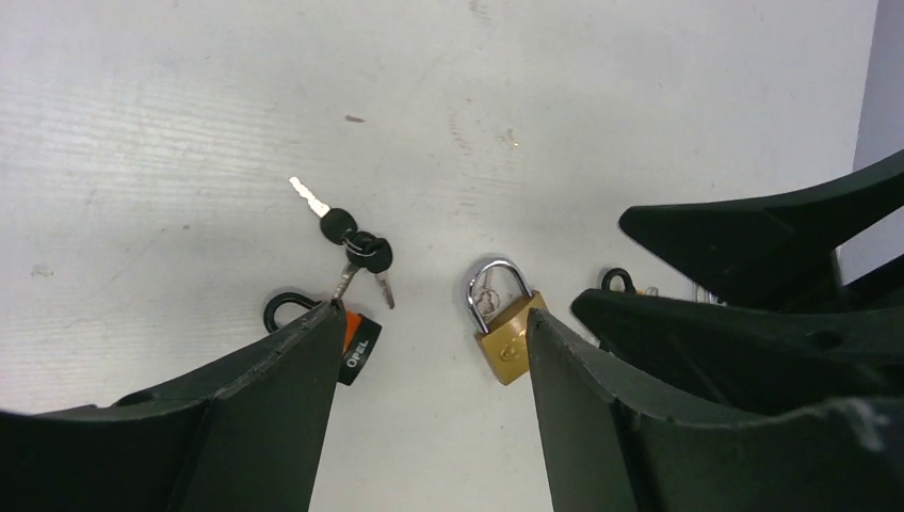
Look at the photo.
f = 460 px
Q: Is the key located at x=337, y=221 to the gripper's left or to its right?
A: left
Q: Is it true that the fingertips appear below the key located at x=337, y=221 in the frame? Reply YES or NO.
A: YES
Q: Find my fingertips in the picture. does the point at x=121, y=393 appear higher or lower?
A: lower
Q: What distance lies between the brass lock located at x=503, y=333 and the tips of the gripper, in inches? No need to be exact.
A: about 9 in
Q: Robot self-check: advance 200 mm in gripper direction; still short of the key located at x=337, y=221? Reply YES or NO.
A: NO
